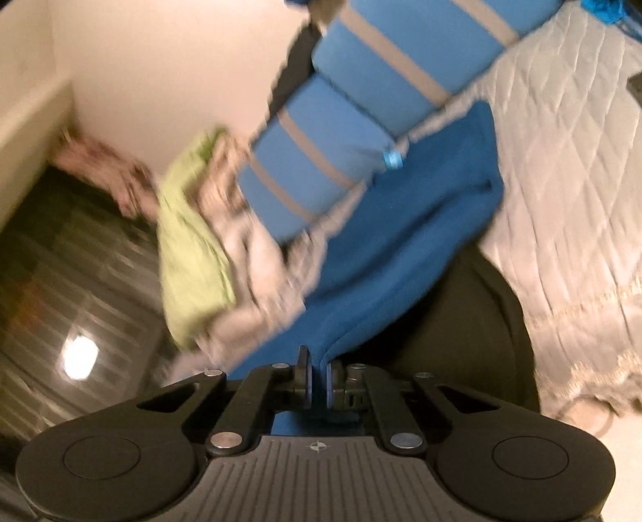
What distance separates the bed seen at (566,177) from the spot at pixel (84,245)? approximately 2.344 metres
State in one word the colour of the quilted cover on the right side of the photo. White
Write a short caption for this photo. Gripper holding clothing beside a bed
Please report the distance between the lens and the bed seen at (566,177). approximately 0.228 metres
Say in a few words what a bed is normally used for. Sleeping and resting
distance camera the spot at pixel (142,46) approximately 0.948 metres
